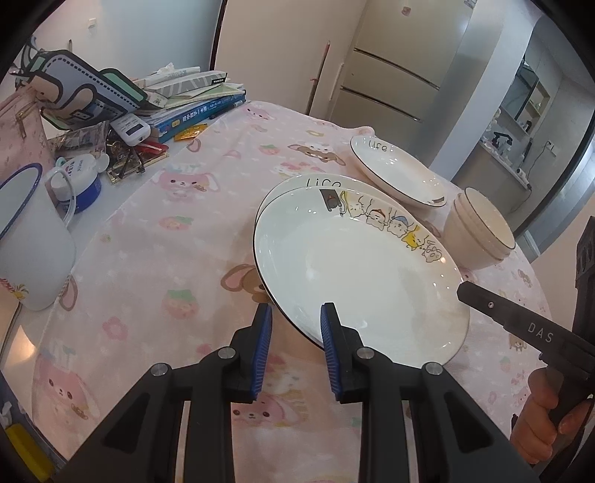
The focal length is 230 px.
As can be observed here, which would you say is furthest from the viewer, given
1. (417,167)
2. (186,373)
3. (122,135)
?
(417,167)

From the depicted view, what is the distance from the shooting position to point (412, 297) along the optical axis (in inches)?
7.65

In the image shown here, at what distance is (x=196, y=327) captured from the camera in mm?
153

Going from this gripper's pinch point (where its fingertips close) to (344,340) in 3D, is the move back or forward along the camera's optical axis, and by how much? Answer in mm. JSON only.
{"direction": "back", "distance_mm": 43}

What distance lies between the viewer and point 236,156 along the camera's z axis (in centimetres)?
29.3

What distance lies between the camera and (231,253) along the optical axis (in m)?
0.200

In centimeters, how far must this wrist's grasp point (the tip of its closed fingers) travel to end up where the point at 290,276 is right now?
3.7

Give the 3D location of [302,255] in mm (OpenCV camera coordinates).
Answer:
(4, 4, 186)

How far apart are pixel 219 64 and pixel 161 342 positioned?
6.178 feet

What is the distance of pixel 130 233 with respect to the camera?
0.179 meters

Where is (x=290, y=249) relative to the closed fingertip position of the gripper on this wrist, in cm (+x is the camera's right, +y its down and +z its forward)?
(-0.5, -3.6, 5.1)

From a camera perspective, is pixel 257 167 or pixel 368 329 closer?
pixel 368 329

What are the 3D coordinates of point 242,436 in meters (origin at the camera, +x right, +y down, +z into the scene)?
(-0.038, 0.126, 0.114)

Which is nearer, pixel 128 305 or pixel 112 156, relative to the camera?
pixel 128 305

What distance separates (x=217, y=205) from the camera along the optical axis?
0.230 meters

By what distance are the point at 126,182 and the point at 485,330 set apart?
0.505 m

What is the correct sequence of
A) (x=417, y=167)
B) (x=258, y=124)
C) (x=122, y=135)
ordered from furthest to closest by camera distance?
(x=417, y=167) > (x=258, y=124) > (x=122, y=135)

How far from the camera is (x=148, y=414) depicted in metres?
0.042

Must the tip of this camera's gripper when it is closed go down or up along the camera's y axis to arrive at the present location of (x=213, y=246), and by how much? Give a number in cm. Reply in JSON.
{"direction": "up", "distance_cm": 3.9}

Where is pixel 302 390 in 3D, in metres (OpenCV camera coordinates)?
(0.003, 0.103, 0.145)

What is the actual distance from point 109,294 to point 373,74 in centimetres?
131.2

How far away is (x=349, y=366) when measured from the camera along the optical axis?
73mm

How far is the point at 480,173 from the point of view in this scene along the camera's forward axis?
1213 millimetres

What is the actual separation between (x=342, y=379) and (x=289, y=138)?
15.14 inches

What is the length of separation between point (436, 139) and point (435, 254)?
1527 mm

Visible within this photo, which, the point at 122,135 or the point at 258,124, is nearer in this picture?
the point at 122,135

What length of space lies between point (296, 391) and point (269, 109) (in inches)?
19.94
